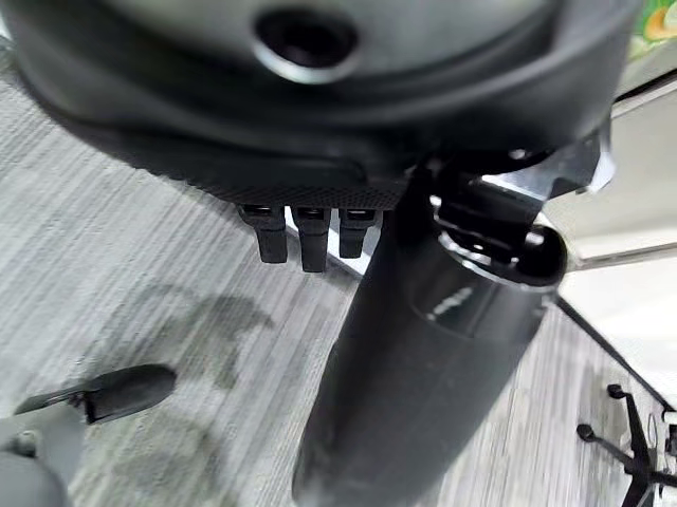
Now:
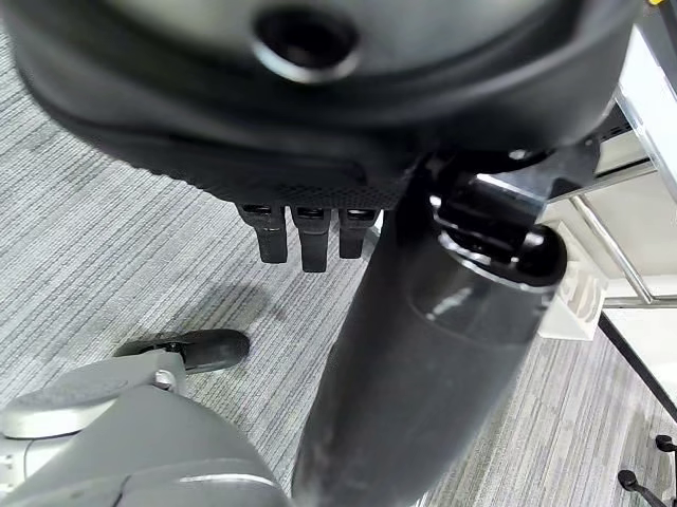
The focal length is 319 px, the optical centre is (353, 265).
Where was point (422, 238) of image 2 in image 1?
on the gripper
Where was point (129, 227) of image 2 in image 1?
[9, 270]
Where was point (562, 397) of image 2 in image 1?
hidden
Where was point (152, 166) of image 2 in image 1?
on the gripper
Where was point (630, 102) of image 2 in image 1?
hidden
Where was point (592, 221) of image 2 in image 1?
hidden
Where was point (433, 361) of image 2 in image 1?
on the gripper
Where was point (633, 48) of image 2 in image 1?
hidden
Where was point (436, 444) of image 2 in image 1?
on the gripper
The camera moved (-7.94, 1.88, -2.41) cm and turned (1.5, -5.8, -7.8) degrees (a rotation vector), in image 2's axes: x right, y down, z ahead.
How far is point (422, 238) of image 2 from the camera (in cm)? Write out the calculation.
Same point in image 1: it moves with the camera, so can't triangulate
Depth ≈ 7.0 cm
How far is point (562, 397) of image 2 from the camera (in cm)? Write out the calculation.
Same point in image 1: hidden, so can't triangulate
Depth ≈ 104.6 cm
